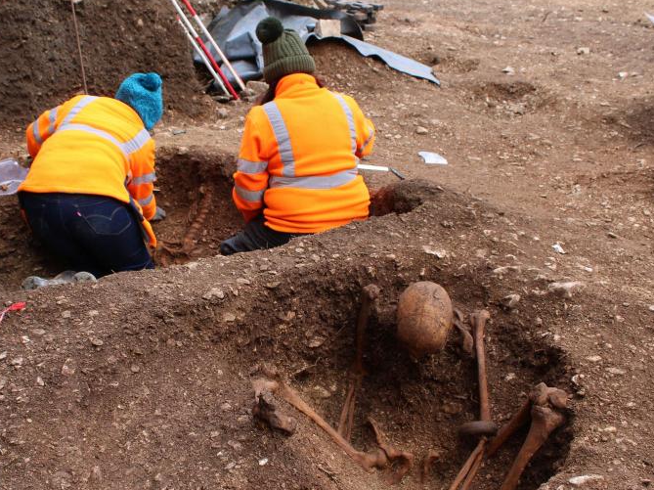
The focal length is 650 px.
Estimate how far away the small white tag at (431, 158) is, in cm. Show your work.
Endpoints: (419, 157), (446, 159)
Real span: about 23.3 cm
Span in the image = sqrt((446 - 419)^2 + (159 - 157)^2) = 27 px
Depth = focal length * real span / span in the image = 650 * 23.3 / 27 = 560.9 cm
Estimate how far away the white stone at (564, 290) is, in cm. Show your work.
Endpoints: (548, 286), (583, 286)
Real span: about 17.5 cm
Span in the image = 583 - 548 = 35 px
Depth = focal length * real span / span in the image = 650 * 17.5 / 35 = 325.0 cm
